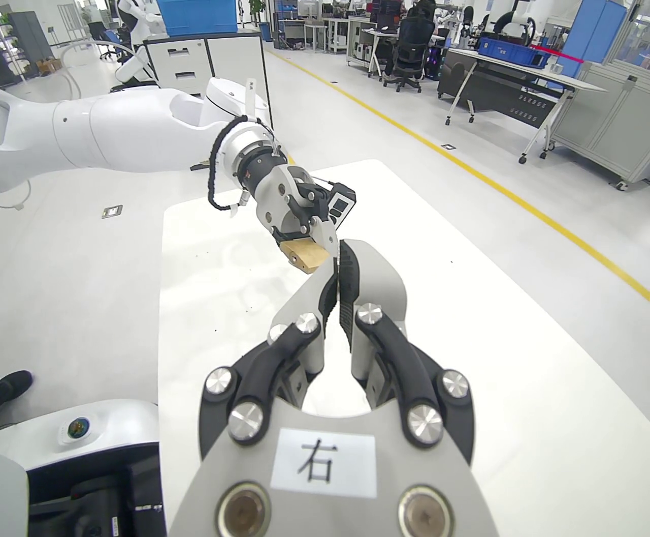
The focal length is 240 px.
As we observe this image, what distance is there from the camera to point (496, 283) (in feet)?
1.373

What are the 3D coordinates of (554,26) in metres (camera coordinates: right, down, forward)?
(4.489, -4.608, 4.148)

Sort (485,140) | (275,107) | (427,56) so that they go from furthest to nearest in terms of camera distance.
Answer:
1. (427,56)
2. (275,107)
3. (485,140)

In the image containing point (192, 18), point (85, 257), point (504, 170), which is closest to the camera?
point (192, 18)

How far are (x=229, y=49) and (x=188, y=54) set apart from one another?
0.868 ft

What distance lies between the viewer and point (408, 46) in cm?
361.0

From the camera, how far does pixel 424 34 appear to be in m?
3.469

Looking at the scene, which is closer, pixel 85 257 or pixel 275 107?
pixel 85 257

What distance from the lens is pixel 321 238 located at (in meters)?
0.244

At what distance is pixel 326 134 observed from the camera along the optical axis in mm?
2641

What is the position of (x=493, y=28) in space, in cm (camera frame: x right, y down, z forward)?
(204.2, -286.3, 273.4)

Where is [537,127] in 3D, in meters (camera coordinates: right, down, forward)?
(1.877, -1.173, 2.050)

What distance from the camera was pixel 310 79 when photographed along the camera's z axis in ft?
13.689

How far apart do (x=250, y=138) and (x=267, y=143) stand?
0.82 inches

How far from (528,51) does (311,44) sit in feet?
16.890

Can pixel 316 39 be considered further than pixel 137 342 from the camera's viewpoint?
Yes

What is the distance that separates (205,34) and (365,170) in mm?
1676

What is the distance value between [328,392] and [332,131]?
9.396 ft

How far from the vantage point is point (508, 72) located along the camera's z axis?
216.7cm

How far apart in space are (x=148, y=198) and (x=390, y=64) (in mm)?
4424

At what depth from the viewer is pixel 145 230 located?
1647mm

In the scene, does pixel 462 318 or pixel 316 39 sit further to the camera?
pixel 316 39

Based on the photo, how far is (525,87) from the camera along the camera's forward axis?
6.710 ft
